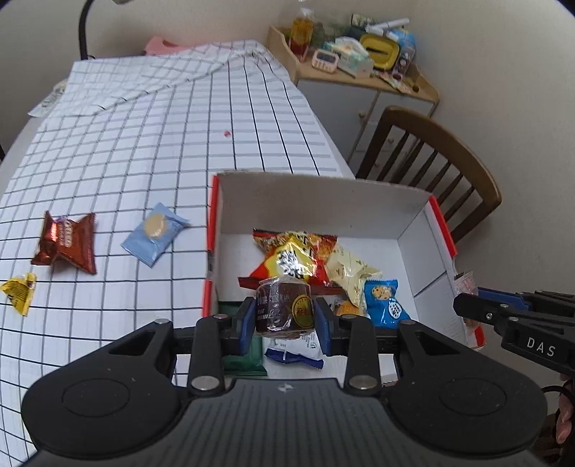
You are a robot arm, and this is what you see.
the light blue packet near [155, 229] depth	326 millimeters.
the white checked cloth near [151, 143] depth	441 millimeters.
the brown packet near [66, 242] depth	258 millimeters.
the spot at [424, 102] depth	826 millimeters.
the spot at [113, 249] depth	315 millimeters.
